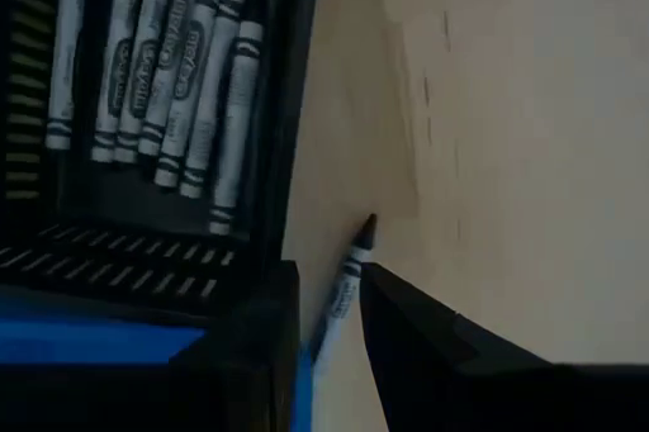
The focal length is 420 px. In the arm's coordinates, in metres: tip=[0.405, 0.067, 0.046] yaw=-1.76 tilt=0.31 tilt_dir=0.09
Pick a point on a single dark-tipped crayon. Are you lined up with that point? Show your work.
Single dark-tipped crayon: at (344, 290)
Spot straight below the gripper: (330, 246)
Gap right in the image ≈ 0.005 m
Gap up in the image ≈ -0.017 m
Image right, in the arm's axes = (cos(yaw), sin(yaw)) = (cos(-1.76), sin(-1.76)) = (-0.188, -0.982)
Image up, in the arm's axes = (-sin(yaw), cos(yaw)) = (0.982, -0.188)
Move = gap right × image right + gap up × image up = 0.005 × (-0.188, -0.982) + (-0.017) × (0.982, -0.188) = (-0.018, -0.002) m
New position = tip + move = (0.405, 0.067) + (-0.018, -0.002) = (0.387, 0.065) m
Distance to move = √((-0.018)² + (-0.002)²) = 0.018 m
Lined up (within 0.02 m)? 0.018 < 0.02, so yes
